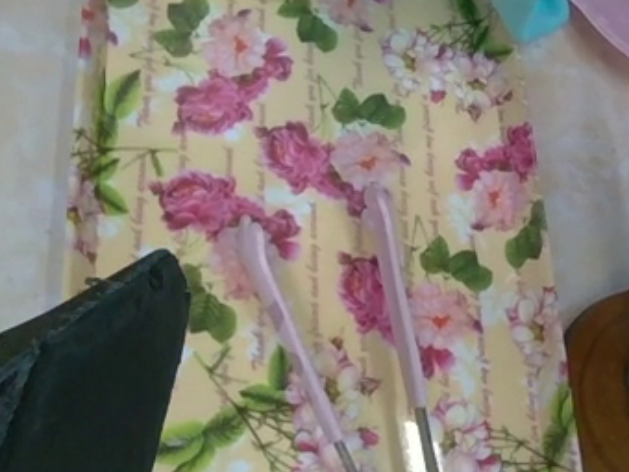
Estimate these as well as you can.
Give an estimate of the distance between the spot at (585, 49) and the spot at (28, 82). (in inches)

11.4 inches

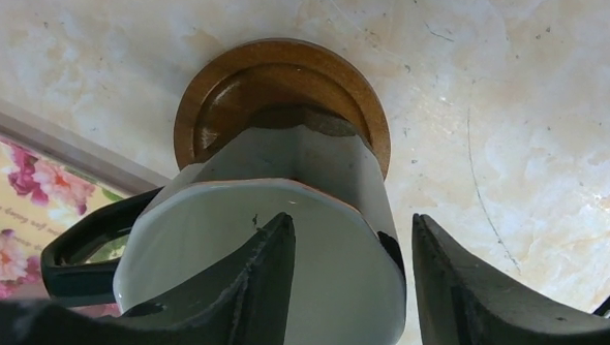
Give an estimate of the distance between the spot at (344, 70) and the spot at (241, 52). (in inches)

1.9 inches

